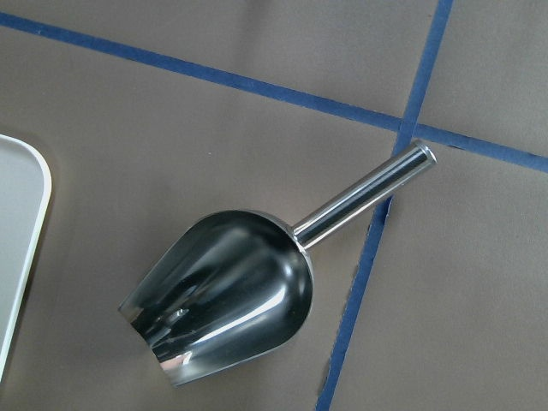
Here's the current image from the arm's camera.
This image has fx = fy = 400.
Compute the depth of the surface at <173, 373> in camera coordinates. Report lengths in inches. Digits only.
11.3

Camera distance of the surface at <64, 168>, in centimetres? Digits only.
30.5

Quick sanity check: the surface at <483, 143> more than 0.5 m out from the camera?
Nope.

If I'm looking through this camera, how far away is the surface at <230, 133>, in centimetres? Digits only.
29.5

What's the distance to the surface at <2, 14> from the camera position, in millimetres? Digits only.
307

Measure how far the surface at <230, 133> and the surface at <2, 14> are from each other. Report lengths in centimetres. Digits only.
20.4

